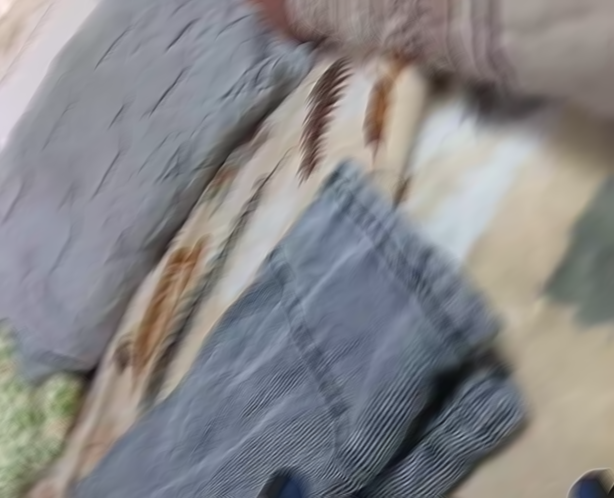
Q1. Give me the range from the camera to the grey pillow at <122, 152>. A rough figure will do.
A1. 66 cm.

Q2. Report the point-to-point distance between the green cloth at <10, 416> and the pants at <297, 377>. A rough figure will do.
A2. 75 cm.

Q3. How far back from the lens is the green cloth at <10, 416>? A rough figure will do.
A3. 70 cm.

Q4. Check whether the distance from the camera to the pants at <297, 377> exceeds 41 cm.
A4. No.

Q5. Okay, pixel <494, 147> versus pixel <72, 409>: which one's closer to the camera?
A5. Pixel <494, 147>.

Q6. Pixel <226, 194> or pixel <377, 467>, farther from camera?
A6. Pixel <226, 194>.

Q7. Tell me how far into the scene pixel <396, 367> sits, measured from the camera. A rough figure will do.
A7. 15 cm.

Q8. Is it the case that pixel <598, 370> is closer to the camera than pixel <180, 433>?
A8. Yes.

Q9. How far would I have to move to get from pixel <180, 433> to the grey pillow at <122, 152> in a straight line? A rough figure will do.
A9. 51 cm.

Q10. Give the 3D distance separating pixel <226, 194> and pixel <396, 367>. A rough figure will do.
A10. 47 cm.

